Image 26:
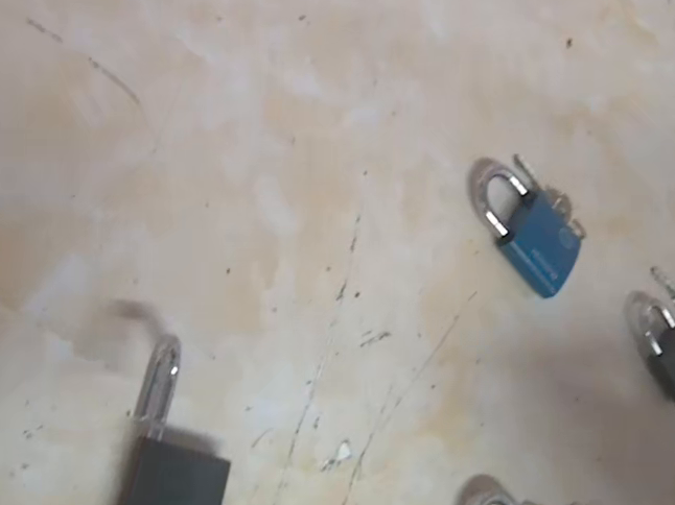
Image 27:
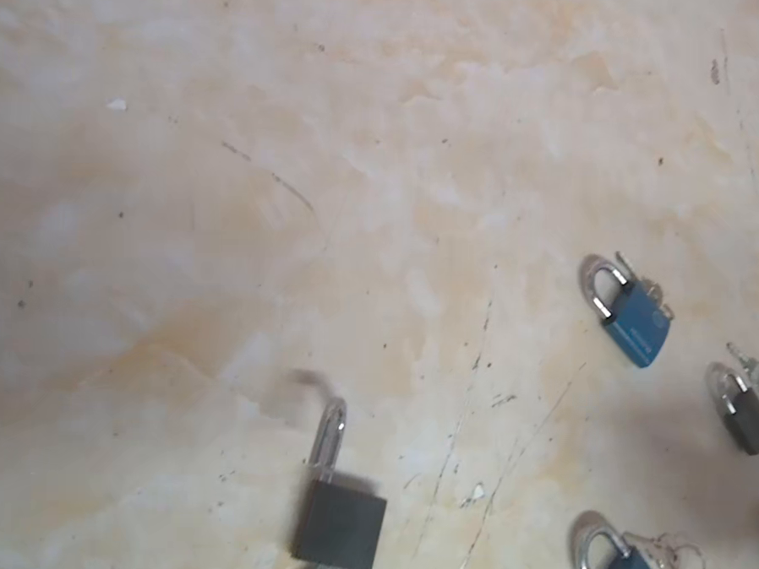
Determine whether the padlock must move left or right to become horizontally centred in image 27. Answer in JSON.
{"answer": "left"}
